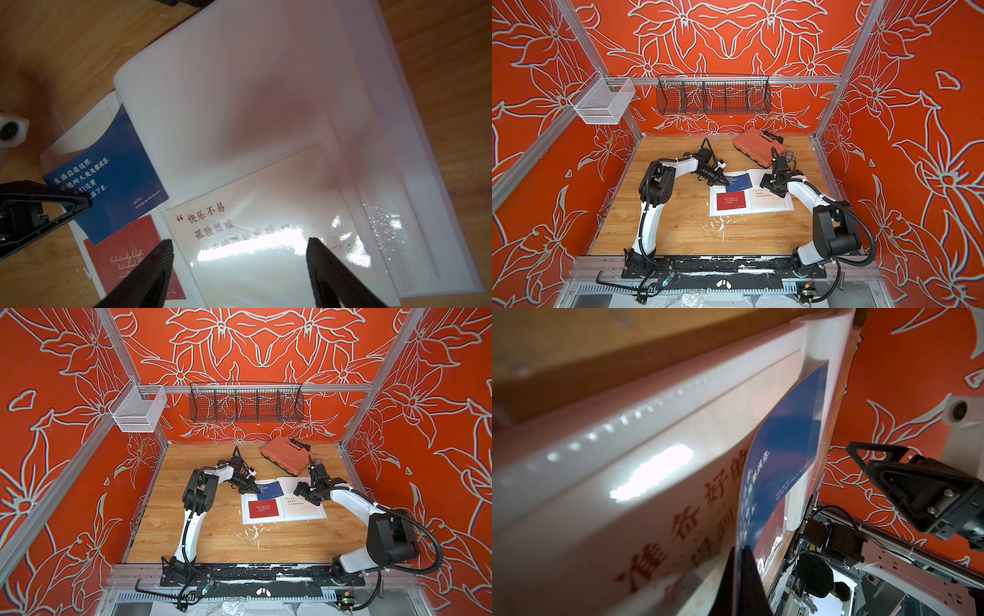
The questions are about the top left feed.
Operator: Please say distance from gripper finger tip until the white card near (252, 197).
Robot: 2.0 inches.
